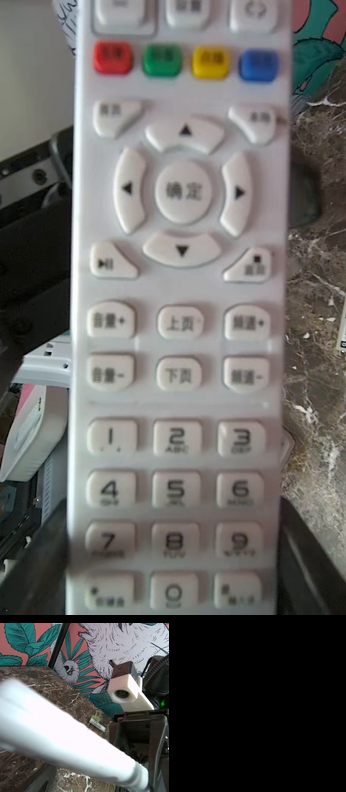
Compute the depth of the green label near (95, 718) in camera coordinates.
63.6 centimeters
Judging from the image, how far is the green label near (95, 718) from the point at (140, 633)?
53.3 centimeters
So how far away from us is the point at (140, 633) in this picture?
55.1 centimeters
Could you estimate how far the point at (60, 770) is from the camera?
37.1 centimeters
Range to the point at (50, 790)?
9.8 centimeters
